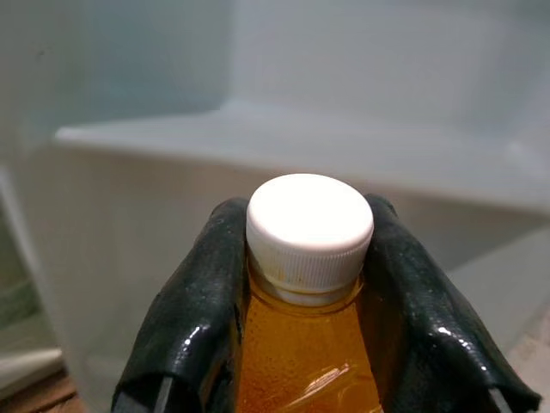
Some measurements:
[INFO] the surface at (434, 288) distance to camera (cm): 6
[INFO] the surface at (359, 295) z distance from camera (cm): 8
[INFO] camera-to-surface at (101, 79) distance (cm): 21
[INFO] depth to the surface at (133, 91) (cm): 21
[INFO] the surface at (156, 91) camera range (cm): 22
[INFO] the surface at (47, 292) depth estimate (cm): 24
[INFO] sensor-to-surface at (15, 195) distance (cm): 20
